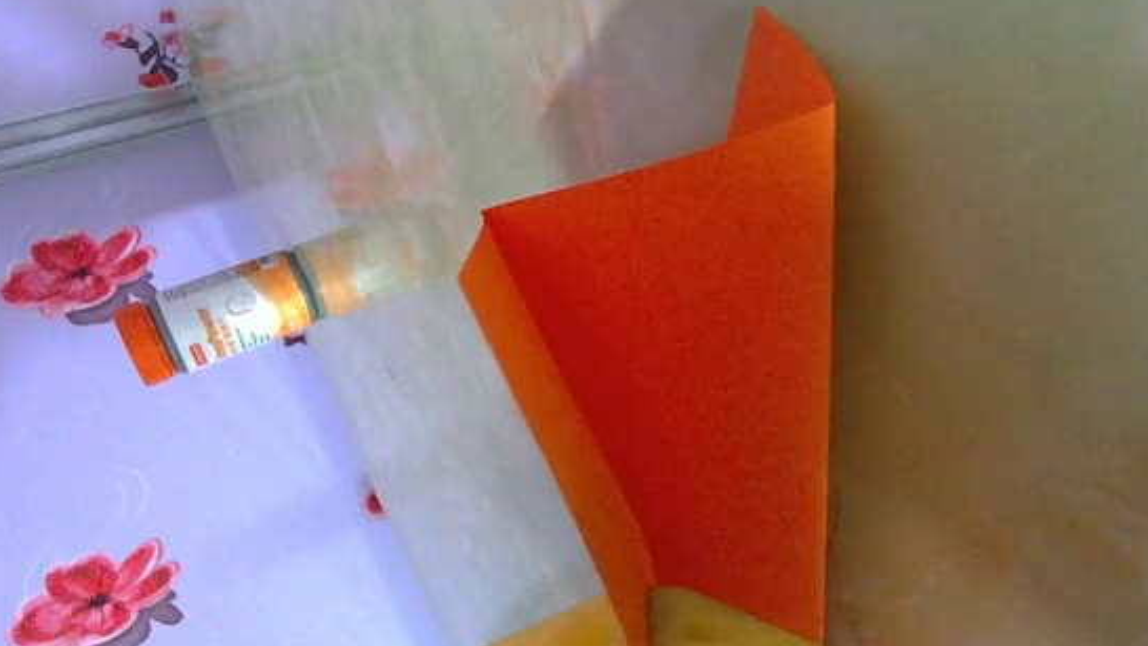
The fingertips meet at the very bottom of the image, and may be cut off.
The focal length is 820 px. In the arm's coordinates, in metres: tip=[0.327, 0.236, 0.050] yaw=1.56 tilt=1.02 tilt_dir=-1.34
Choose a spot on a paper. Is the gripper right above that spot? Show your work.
Paper: at (711, 375)
Going straight down, the gripper lands at: (833, 520)
Gap right in the image ~ -0.015 m
Gap up in the image ~ 0.018 m
Image right, in the arm's axes = (cos(yaw), sin(yaw)) = (cos(1.56), sin(1.56)) = (0.011, 1.000)
Image up, in the arm's axes = (-sin(yaw), cos(yaw)) = (-1.000, 0.011)
Move = gap right * image right + gap up * image up = -0.015 * (0.011, 1.000) + 0.018 * (-1.000, 0.011) = (-0.018, -0.015) m
New position = tip + move = (0.327, 0.236) + (-0.018, -0.015) = (0.309, 0.221) m
Length of the move = sqrt((-0.018)**2 + (-0.015)**2) = 0.023 m
Lined up (within 0.02 m)? 0.023 >= 0.02, so no
